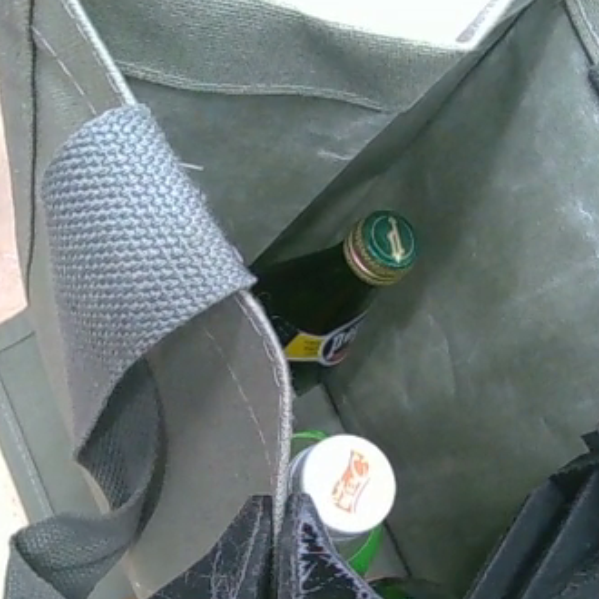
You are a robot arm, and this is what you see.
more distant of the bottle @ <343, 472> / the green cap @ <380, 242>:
green cap
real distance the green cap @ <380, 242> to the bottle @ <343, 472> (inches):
4.3
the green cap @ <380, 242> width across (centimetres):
2.8
